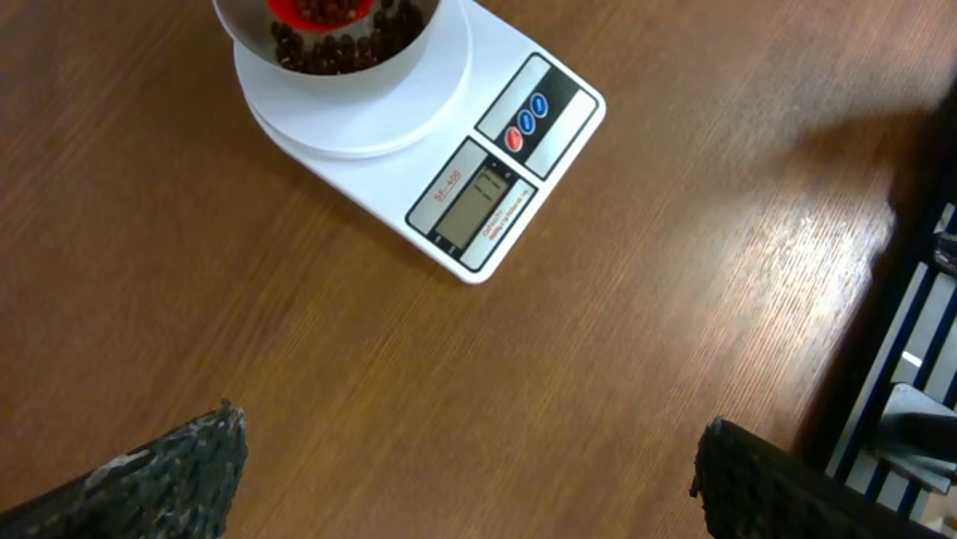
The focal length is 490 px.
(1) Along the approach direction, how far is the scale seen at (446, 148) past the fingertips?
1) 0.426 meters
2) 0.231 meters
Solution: 2
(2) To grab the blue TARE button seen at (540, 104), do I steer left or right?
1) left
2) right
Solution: 2
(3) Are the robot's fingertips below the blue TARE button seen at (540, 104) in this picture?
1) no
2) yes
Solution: 2
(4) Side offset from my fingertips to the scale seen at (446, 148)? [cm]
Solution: left 2.0 centimeters
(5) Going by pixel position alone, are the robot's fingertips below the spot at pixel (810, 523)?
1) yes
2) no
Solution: 2
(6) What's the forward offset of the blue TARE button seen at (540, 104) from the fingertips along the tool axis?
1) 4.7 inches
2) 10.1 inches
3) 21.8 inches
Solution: 2
